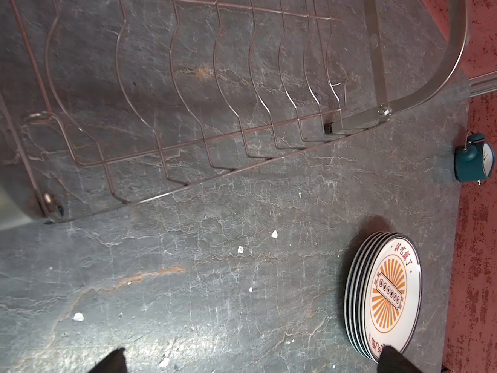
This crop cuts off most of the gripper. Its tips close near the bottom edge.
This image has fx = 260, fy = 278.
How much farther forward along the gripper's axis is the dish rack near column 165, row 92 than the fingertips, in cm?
17.6
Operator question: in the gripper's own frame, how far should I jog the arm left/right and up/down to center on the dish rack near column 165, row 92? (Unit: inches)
2.8 left; 3.1 up
